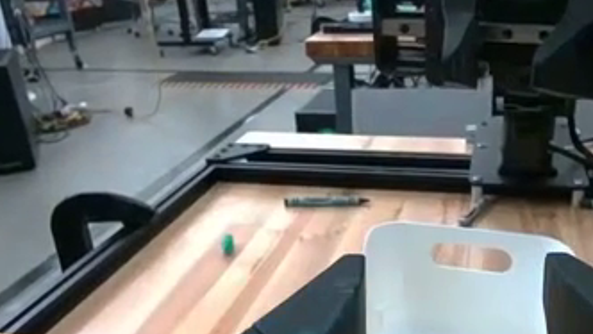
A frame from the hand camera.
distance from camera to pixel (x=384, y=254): 0.4 meters.
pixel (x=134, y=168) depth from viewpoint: 3.3 meters.
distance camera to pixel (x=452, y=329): 0.4 meters.
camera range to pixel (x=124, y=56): 5.7 meters.
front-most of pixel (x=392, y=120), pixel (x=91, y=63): Pixel (x=392, y=120).
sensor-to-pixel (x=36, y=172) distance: 3.4 meters.
